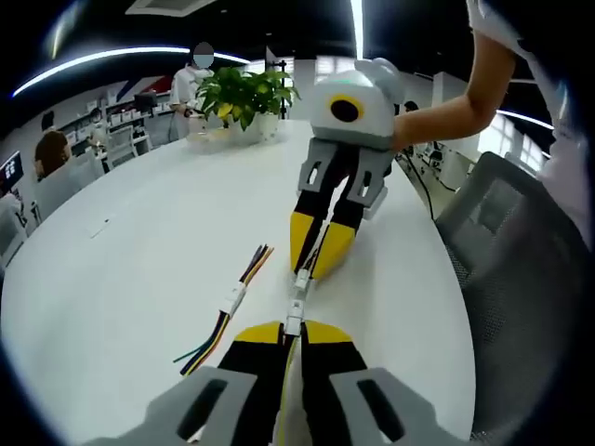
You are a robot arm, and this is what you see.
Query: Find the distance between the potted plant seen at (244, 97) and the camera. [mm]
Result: 543
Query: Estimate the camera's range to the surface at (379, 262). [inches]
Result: 8
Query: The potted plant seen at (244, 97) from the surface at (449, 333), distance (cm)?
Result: 77
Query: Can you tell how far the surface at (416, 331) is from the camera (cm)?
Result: 14
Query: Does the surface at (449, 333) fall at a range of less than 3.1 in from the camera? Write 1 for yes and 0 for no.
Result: 0
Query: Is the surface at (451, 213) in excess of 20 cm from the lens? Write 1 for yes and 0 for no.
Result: 1
